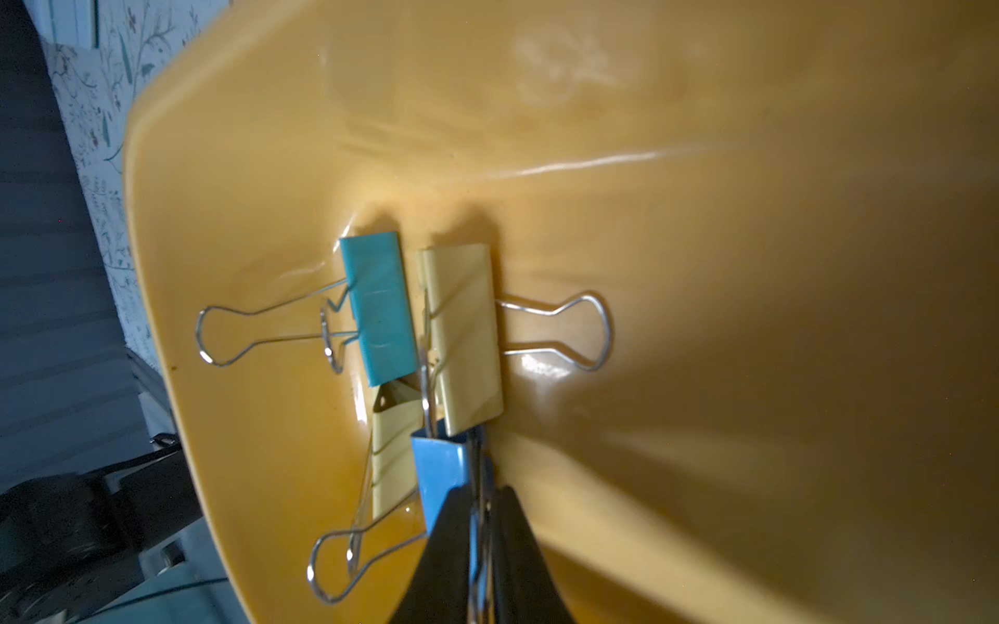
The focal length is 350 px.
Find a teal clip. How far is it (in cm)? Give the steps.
Position in the image: (379, 307)
Edge pixels: (353, 313), (409, 304)
Apparent span = √((409 − 353)² + (313 − 304)²) = 57 px
True span ≈ 1.9 cm
Distance = focal length × true span ÷ apparent span = 350 × 1.9 ÷ 57 = 11.7 cm
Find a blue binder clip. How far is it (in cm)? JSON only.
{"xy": [440, 464], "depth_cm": 10.5}
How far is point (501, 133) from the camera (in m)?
0.083
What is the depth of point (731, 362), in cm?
7.6
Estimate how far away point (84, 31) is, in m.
0.271
